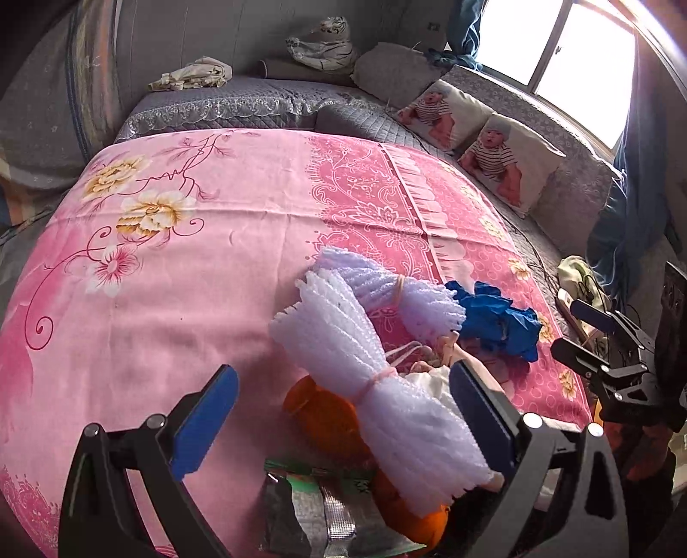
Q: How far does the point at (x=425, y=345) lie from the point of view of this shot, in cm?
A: Roughly 19.2 centimetres.
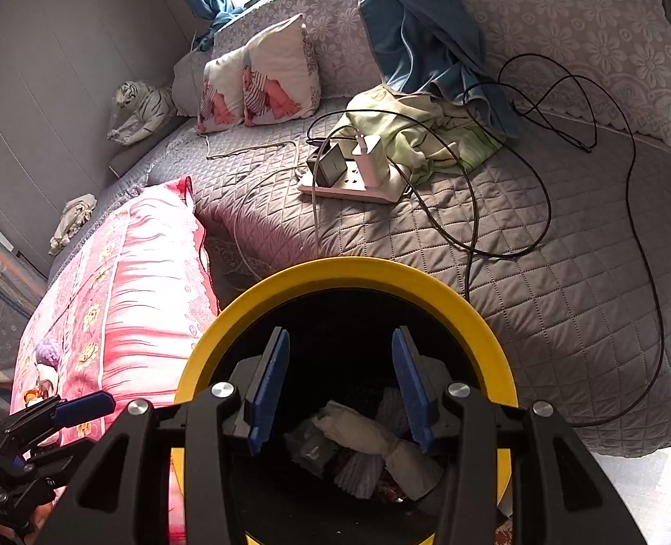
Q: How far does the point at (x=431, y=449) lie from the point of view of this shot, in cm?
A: Roughly 6.3 centimetres.
